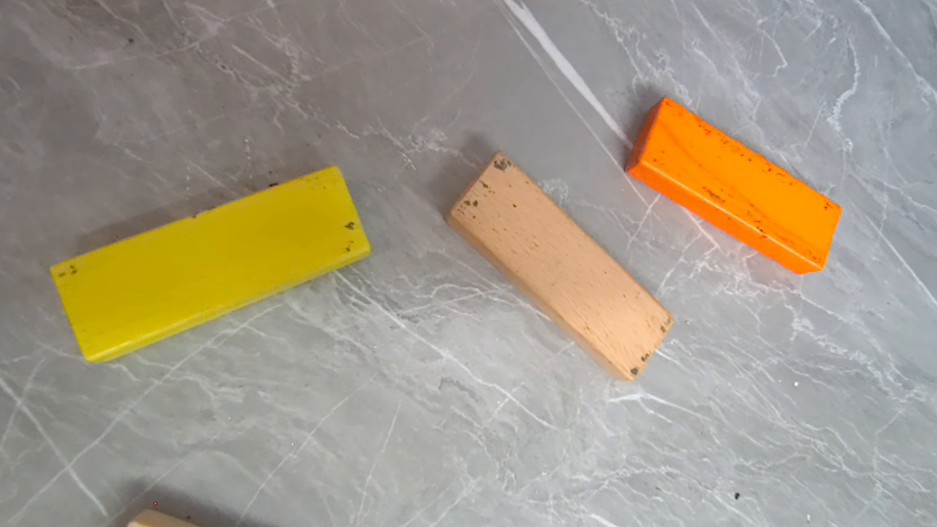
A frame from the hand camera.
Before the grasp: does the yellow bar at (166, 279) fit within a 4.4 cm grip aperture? Yes
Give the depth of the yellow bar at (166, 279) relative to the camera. Approximately 0.18 m
